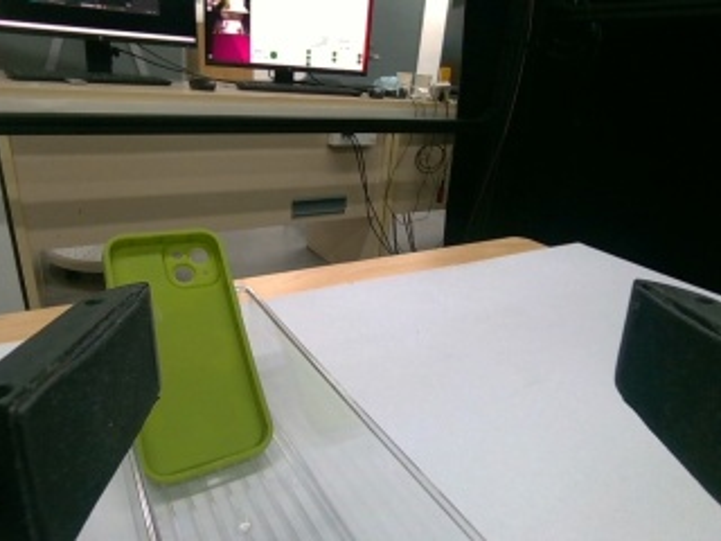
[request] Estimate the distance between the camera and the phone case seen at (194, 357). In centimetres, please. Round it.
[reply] 29 centimetres
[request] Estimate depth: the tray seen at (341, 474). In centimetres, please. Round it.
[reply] 28 centimetres
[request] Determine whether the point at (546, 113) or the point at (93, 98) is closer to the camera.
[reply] the point at (93, 98)
